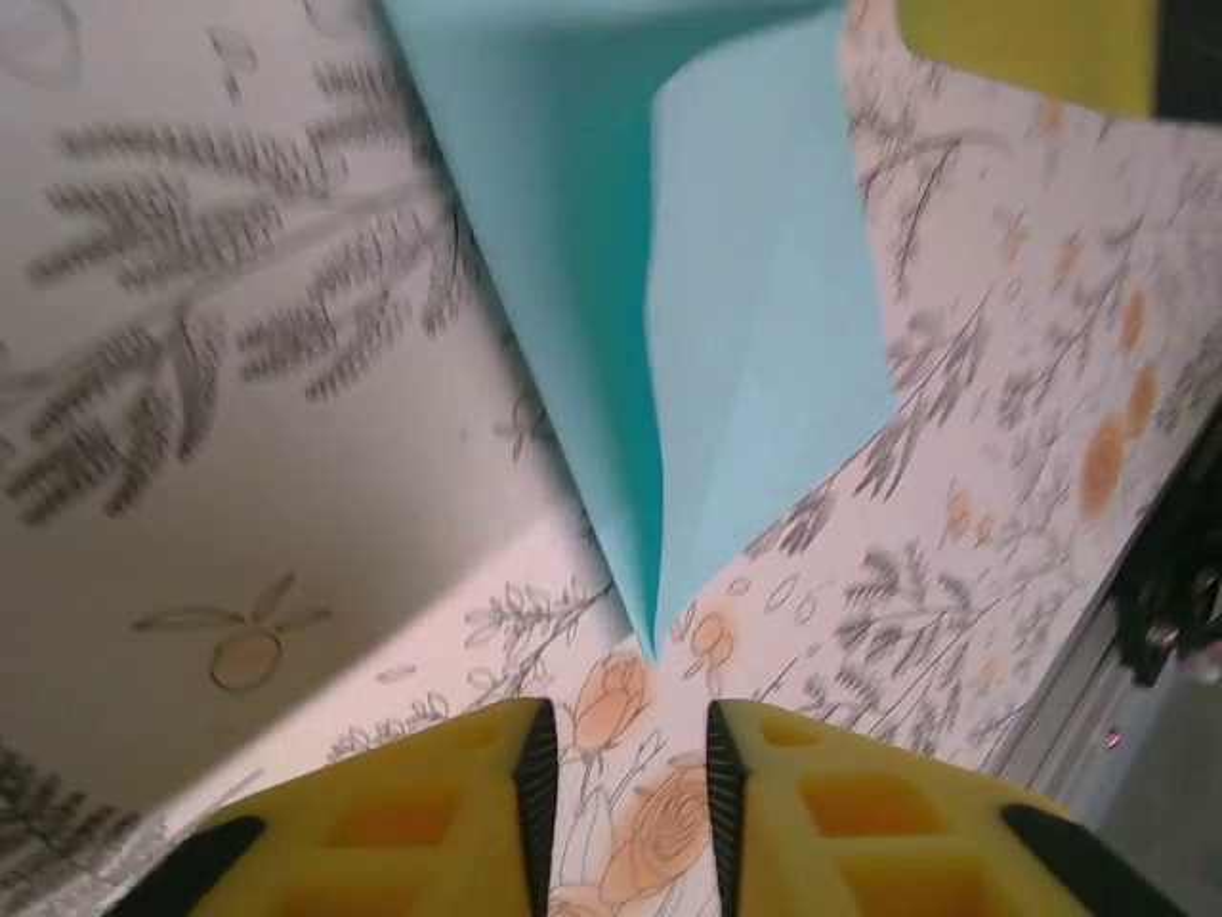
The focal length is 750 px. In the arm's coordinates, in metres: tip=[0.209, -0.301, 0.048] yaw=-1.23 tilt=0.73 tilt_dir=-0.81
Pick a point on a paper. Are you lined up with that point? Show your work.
Paper: pixel (646, 151)
Spot straight below the gripper: (496, 646)
Error right in the picture ≈ 0.030 m
Error up in the picture ≈ 0.079 m
Picture right, in the arm's axes = (cos(yaw), sin(yaw)) = (cos(-1.23), sin(-1.23)) = (0.334, -0.942)
Picture up, in the arm's axes = (-sin(yaw), cos(yaw)) = (0.942, 0.334)
Move = error right × picture right + error up × picture up = 0.030 × (0.334, -0.942) + 0.079 × (0.942, 0.334) = (0.084, -0.002) m
Goal = tip + move = (0.209, -0.301) + (0.084, -0.002) = (0.293, -0.303) m
Distance to move = √(0.084² + (-0.002)²) = 0.084 m
Lined up (within 0.02 m)? 0.084 ≥ 0.02, so no
